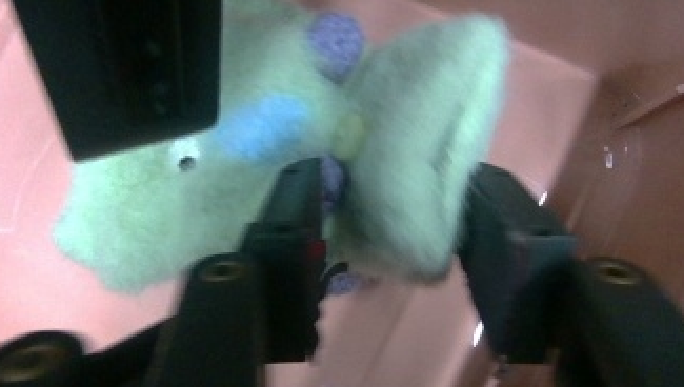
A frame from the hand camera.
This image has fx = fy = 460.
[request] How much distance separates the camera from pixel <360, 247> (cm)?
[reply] Roughly 9.5 cm.
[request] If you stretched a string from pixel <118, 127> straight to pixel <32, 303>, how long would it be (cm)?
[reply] Somewhere around 13.6 cm.
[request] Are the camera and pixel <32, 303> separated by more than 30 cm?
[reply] No
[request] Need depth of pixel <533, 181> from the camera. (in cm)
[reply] Somewhere near 13.8 cm.
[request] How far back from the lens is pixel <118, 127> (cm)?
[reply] About 6.6 cm.
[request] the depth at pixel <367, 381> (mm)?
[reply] It's about 143 mm away.
